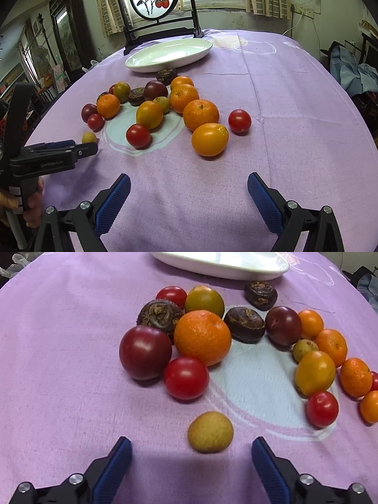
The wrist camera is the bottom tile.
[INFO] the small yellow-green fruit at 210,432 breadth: 1in
